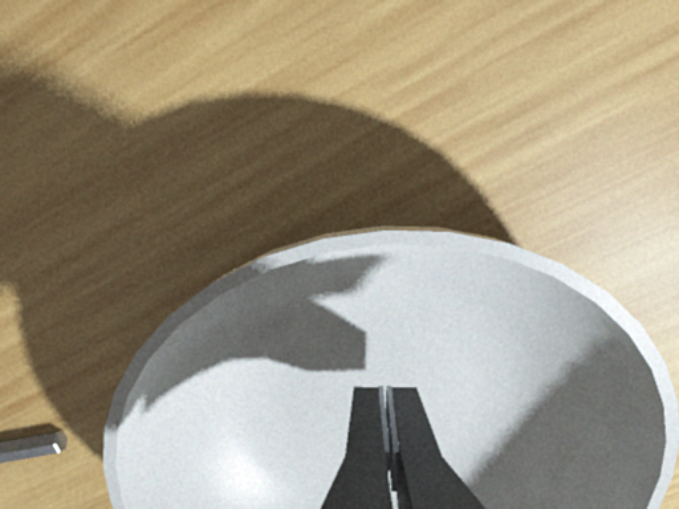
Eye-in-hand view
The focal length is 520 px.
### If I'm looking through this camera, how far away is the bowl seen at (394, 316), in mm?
146 millimeters

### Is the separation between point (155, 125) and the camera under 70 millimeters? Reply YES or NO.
NO

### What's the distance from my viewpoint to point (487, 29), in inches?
4.7 inches

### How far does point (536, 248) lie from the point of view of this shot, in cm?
14.3 centimeters

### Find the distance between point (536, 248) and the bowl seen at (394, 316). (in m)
0.043 meters

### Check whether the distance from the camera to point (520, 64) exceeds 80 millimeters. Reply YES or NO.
YES

